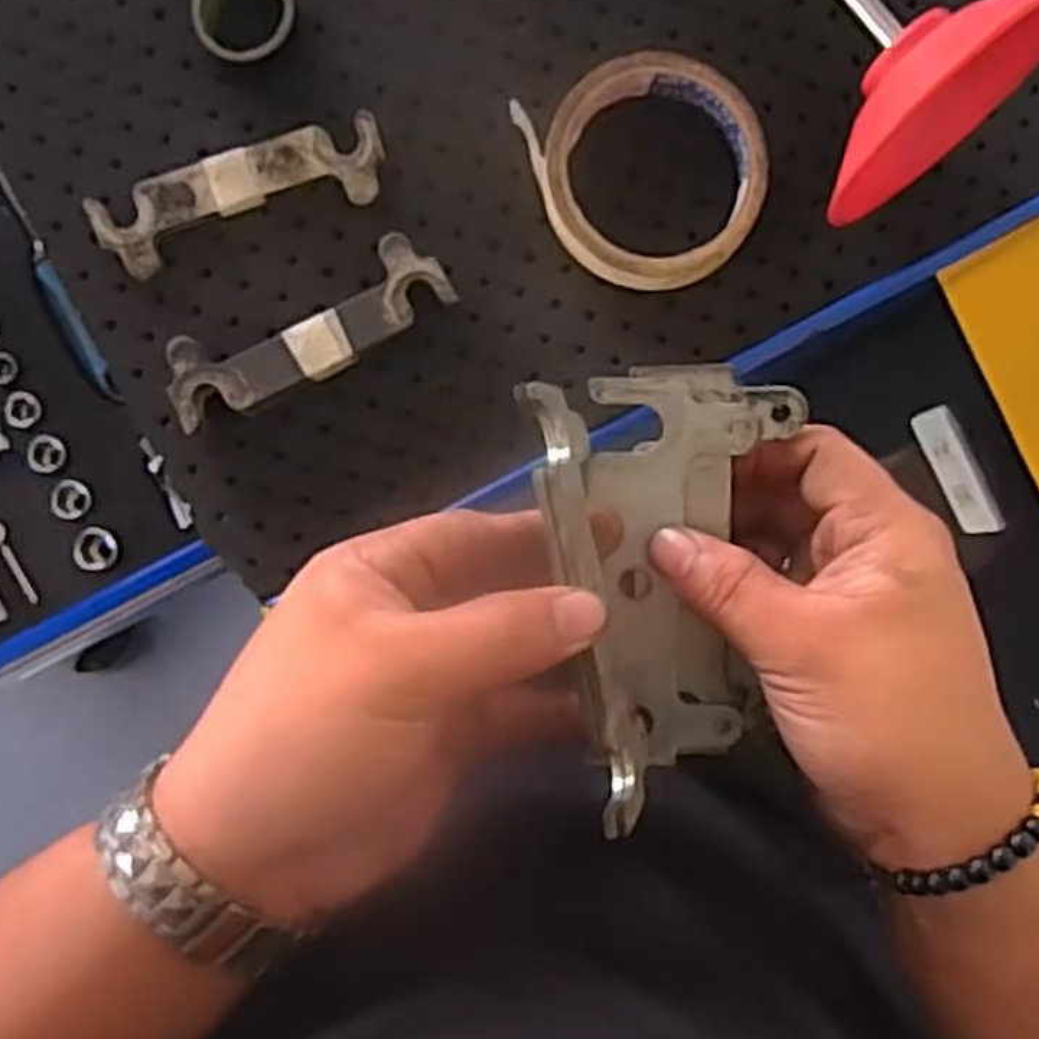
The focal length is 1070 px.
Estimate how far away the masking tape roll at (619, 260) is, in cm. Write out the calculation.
Edge pixels: (612, 59), (694, 287)
Real size ~ 10.1 cm
Apparent size = sqrt((694 - 612)**2 + (287 - 59)**2) = 242 px
Depth = focal length * real size / apparent size = 1070 * 10.1 / 242 = 44.7 cm
